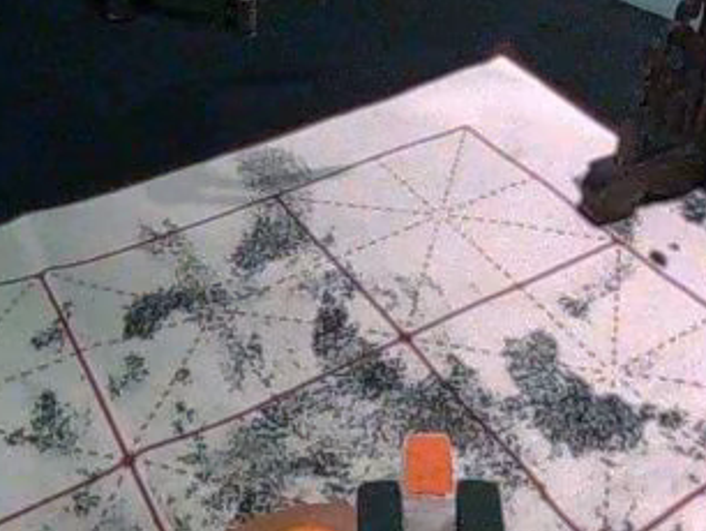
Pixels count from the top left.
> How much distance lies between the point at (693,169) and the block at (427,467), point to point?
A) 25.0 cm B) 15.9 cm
A) 25.0 cm
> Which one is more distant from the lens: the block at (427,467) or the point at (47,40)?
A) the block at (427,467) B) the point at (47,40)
B) the point at (47,40)
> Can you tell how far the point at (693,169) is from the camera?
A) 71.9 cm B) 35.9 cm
B) 35.9 cm
